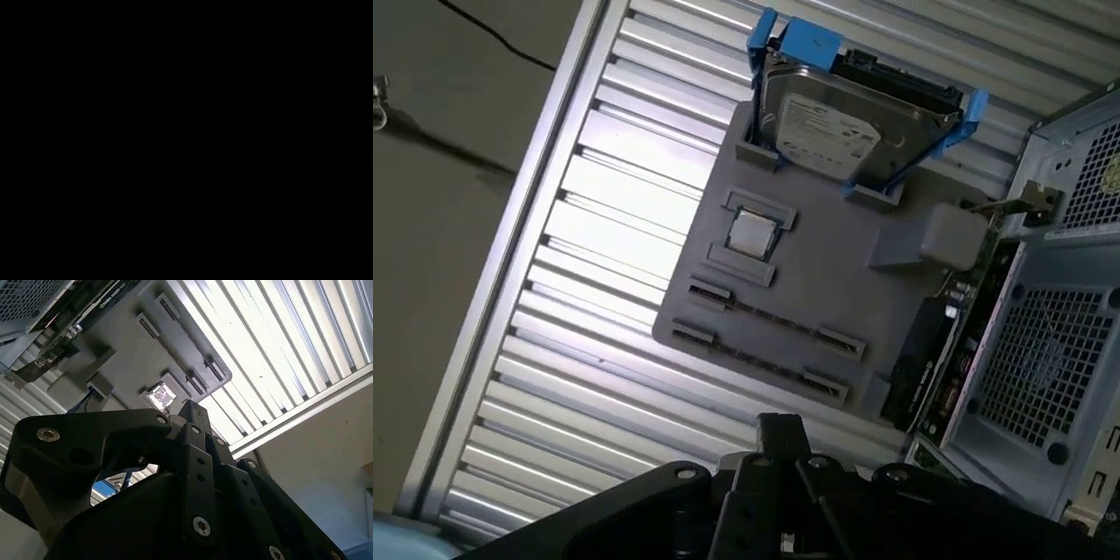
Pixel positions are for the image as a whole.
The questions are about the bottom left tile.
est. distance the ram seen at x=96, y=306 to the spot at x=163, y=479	231 millimeters
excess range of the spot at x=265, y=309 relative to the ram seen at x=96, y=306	74 millimeters
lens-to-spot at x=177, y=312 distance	305 millimeters
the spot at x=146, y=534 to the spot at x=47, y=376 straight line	387 millimeters
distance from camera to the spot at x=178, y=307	311 millimeters
